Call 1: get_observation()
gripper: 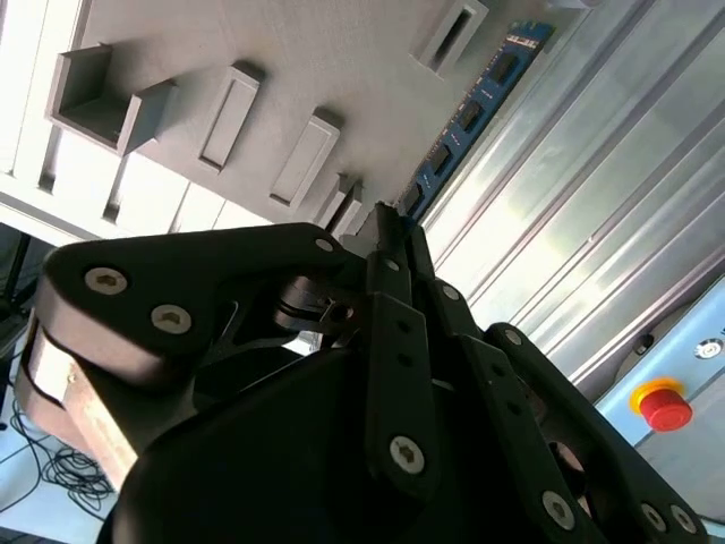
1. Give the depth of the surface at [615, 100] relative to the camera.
24.6 cm
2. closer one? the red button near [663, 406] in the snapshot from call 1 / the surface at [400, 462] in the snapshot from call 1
the surface at [400, 462] in the snapshot from call 1
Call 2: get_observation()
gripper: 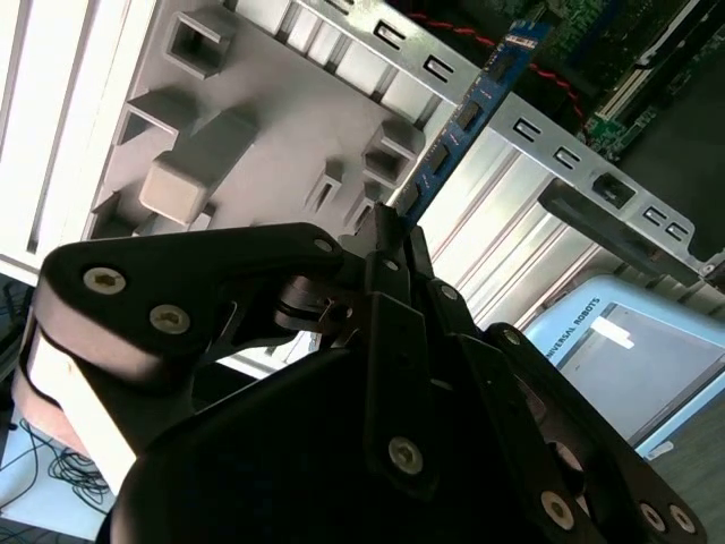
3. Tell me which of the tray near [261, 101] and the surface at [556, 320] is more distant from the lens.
the surface at [556, 320]
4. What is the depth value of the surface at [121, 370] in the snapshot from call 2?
7.0 cm
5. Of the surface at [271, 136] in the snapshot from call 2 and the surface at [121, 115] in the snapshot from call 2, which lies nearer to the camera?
the surface at [121, 115] in the snapshot from call 2
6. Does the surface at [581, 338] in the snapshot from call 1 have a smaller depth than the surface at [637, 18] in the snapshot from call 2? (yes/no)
no
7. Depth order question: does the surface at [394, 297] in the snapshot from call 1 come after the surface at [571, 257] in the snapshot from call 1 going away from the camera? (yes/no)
no
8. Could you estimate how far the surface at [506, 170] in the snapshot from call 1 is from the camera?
26.7 cm
